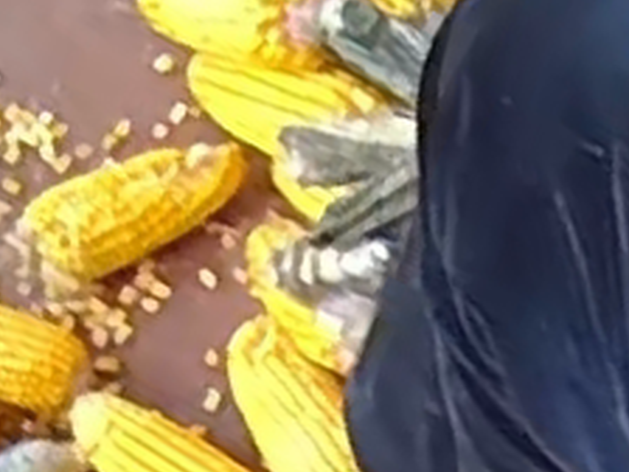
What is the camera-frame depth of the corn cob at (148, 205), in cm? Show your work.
Opposite edges: (32, 252), (245, 159)
Actual size parallel to the image plane ≈ 13.5 cm
Size in pixels = √((245 − 32)² + (252 − 159)²) = 232 px
Focal length ≈ 1630 px
Distance = focal length × actual size ÷ size in pixels = 1630 × 13.5 ÷ 232 = 94.8 cm
